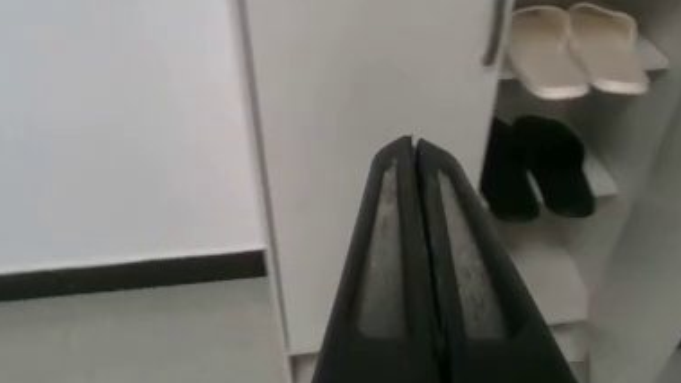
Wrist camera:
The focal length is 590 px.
Q: Give an estimate of the distance between the surface at (367, 20) and the surface at (552, 308). Report lengths in inches. Number only.
A: 27.3
Q: Give an estimate of the distance between the surface at (291, 0) and the surface at (617, 65). Report lengths in inches. Number only.
A: 16.8
Q: Give an estimate of the distance between the surface at (669, 267) and the surface at (405, 108). Report lengths in inches. Number only.
A: 19.8
Q: Please report the distance between the lens and the surface at (669, 267). Report lengths in inches. Number only.
A: 33.6
Q: Let me know the depth of the surface at (617, 65). Report lengths in inches. Number only.
A: 28.4
Q: I'd like the distance from the camera to the surface at (405, 108). Report lengths in inches. Number only.
A: 26.1
Q: Is the surface at (291, 0) nearer the camera than the surface at (552, 308) is? True or false?
A: True
